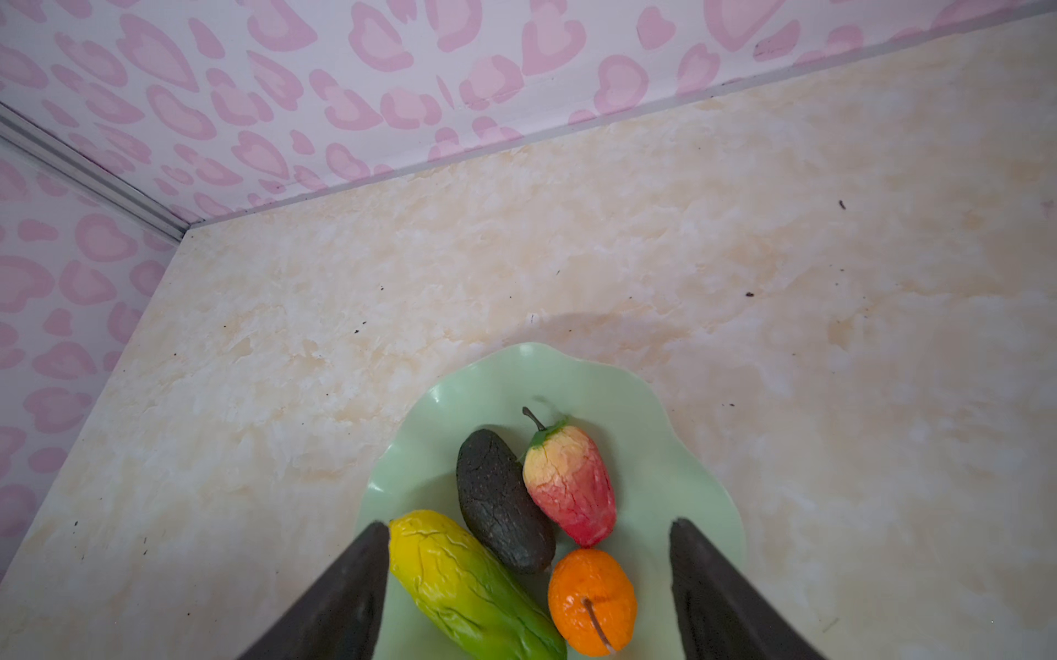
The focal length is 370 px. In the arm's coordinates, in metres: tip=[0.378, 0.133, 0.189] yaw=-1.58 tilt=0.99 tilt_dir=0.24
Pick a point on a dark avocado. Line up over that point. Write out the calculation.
Dark avocado: pixel (508, 523)
Where the gripper would land: (612, 535)
Gap right in the picture ~ -0.059 m
Gap up in the picture ~ 0.006 m
Picture right, in the arm's axes = (cos(yaw), sin(yaw)) = (cos(-1.58), sin(-1.58)) = (-0.009, -1.000)
Picture up, in the arm's axes = (-sin(yaw), cos(yaw)) = (1.000, -0.009)
Move = gap right * picture right + gap up * picture up = -0.059 * (-0.009, -1.000) + 0.006 * (1.000, -0.009) = (0.007, 0.059) m
New position = tip + move = (0.378, 0.133) + (0.007, 0.059) = (0.385, 0.192) m
Distance to move = sqrt(0.007**2 + 0.059**2) = 0.059 m
Lined up already (within 0.02 m)? 0.059 >= 0.02, so no
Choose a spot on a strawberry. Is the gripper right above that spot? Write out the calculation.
Strawberry: pixel (567, 477)
Where the gripper would land: (612, 535)
Gap right in the picture ~ -0.019 m
Gap up in the picture ~ 0.029 m
Picture right, in the arm's axes = (cos(yaw), sin(yaw)) = (cos(-1.58), sin(-1.58)) = (-0.009, -1.000)
Picture up, in the arm's axes = (-sin(yaw), cos(yaw)) = (1.000, -0.009)
Move = gap right * picture right + gap up * picture up = -0.019 * (-0.009, -1.000) + 0.029 * (1.000, -0.009) = (0.029, 0.019) m
New position = tip + move = (0.378, 0.133) + (0.029, 0.019) = (0.407, 0.152) m
Distance to move = sqrt(0.029**2 + 0.019**2) = 0.035 m
Lined up (within 0.02 m)? 0.035 >= 0.02, so no
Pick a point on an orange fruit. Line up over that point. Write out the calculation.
Orange fruit: pixel (592, 601)
Where the gripper would land: (612, 535)
Gap right in the picture ~ -0.012 m
Gap up in the picture ~ -0.030 m
Picture right, in the arm's axes = (cos(yaw), sin(yaw)) = (cos(-1.58), sin(-1.58)) = (-0.009, -1.000)
Picture up, in the arm's axes = (-sin(yaw), cos(yaw)) = (1.000, -0.009)
Move = gap right * picture right + gap up * picture up = -0.012 * (-0.009, -1.000) + (-0.030) * (1.000, -0.009) = (-0.030, 0.012) m
New position = tip + move = (0.378, 0.133) + (-0.030, 0.012) = (0.348, 0.145) m
Distance to move = sqrt((-0.030)**2 + 0.012**2) = 0.032 m
Lined up already (within 0.02 m)? 0.032 >= 0.02, so no
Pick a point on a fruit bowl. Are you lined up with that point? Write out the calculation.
Fruit bowl: pixel (666, 489)
Where the gripper would land: (612, 535)
Gap right in the picture ~ 0.036 m
Gap up in the picture ~ 0.021 m
Picture right, in the arm's axes = (cos(yaw), sin(yaw)) = (cos(-1.58), sin(-1.58)) = (-0.009, -1.000)
Picture up, in the arm's axes = (-sin(yaw), cos(yaw)) = (1.000, -0.009)
Move = gap right * picture right + gap up * picture up = 0.036 * (-0.009, -1.000) + 0.021 * (1.000, -0.009) = (0.021, -0.036) m
New position = tip + move = (0.378, 0.133) + (0.021, -0.036) = (0.399, 0.097) m
Distance to move = sqrt(0.021**2 + (-0.036)**2) = 0.042 m
Lined up (within 0.02 m)? 0.042 >= 0.02, so no
